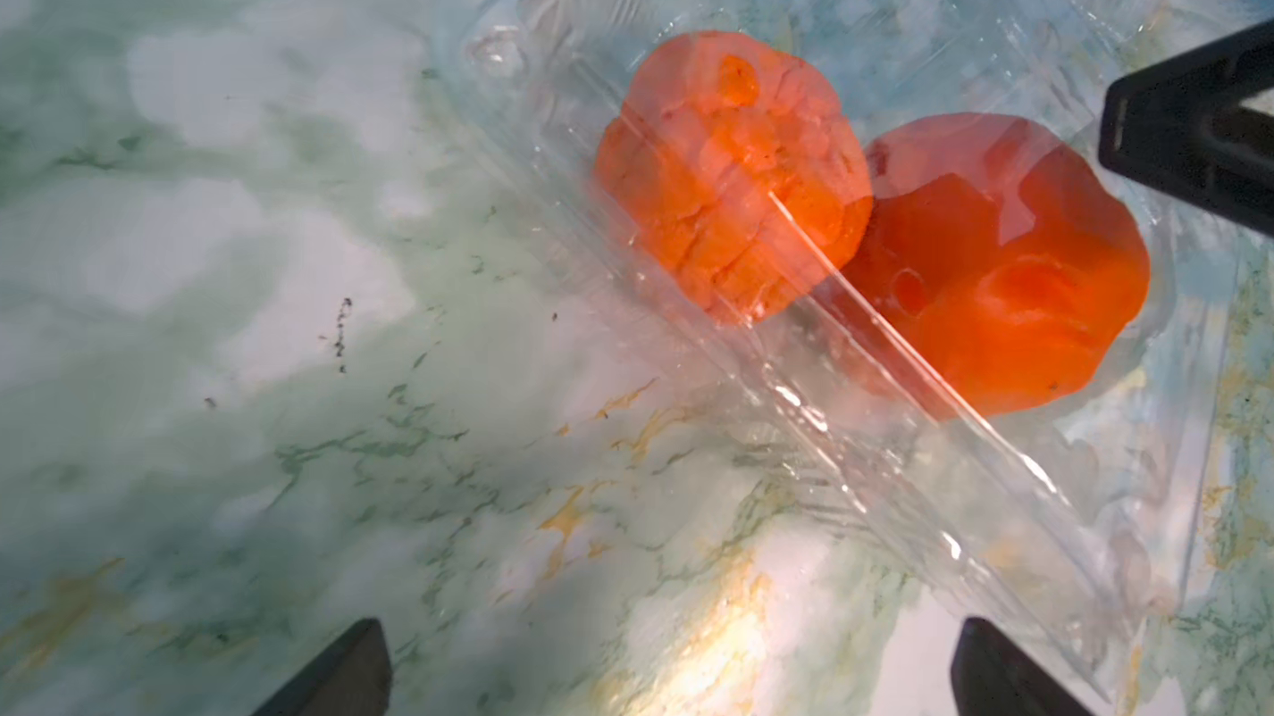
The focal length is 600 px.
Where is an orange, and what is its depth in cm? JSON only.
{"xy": [729, 159], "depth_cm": 12.7}
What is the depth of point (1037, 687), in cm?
7.8
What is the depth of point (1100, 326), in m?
0.135
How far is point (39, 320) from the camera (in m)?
0.110
